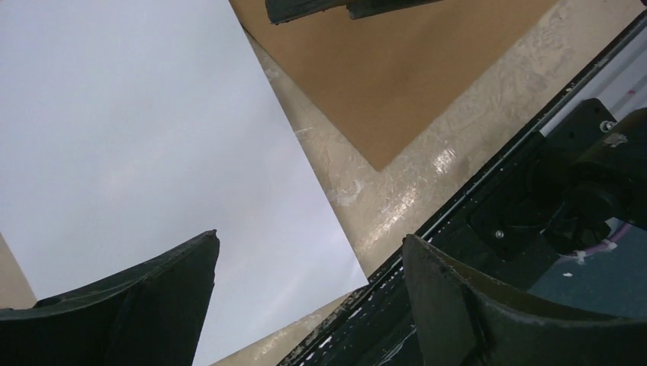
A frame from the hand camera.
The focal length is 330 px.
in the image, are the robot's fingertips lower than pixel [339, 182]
Yes.

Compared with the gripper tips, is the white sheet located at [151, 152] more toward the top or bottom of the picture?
The white sheet located at [151, 152] is closer to the top edge than the gripper tips.

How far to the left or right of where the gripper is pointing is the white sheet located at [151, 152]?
16.9 centimeters left.

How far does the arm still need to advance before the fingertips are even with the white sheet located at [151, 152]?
16.2 centimeters from the fingertips.

